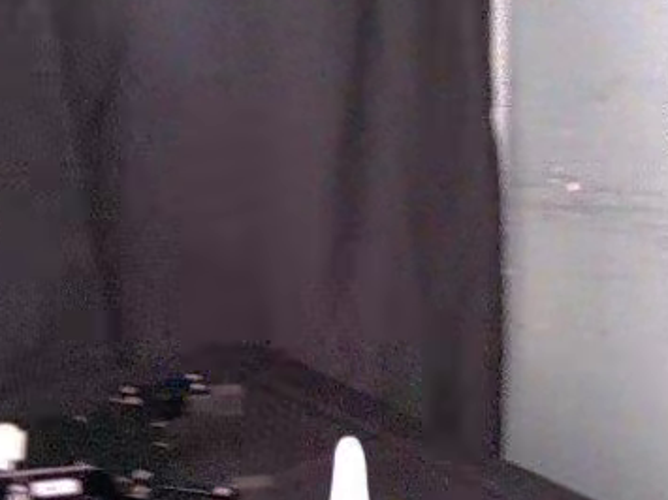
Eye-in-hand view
Depth comparison between the spot at pixel <460, 468> and the spot at pixel <247, 83>: which is farther? -> the spot at pixel <247, 83>
Depth comparison between the spot at pixel <125, 205> and the spot at pixel <386, 482>: which is farther? -> the spot at pixel <125, 205>
Depth comparison between the spot at pixel <42, 489> and the spot at pixel <601, 10>: which is farther? -> the spot at pixel <601, 10>
What's the depth of the spot at pixel <10, 297> in this frame, in metres? -> 0.806 m
The spot at pixel <42, 489> and the spot at pixel <10, 297>: distance, in metres? -> 0.481 m
How much distance lies between the spot at pixel <601, 10> and the spot at pixel <386, 482>, point to point, in metres? -> 0.553 m
